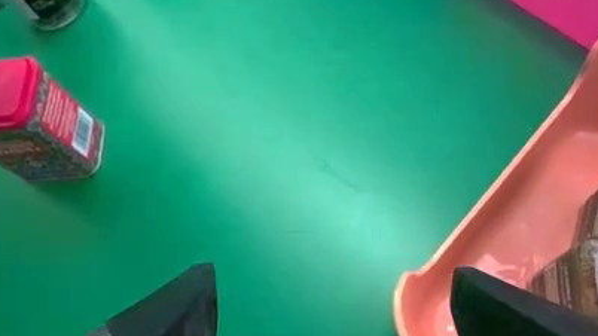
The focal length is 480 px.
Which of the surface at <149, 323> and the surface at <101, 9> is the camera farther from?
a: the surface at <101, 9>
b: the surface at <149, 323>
a
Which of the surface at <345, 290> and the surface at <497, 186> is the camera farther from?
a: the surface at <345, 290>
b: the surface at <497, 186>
a
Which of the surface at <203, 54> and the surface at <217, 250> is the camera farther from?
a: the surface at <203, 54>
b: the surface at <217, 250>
a
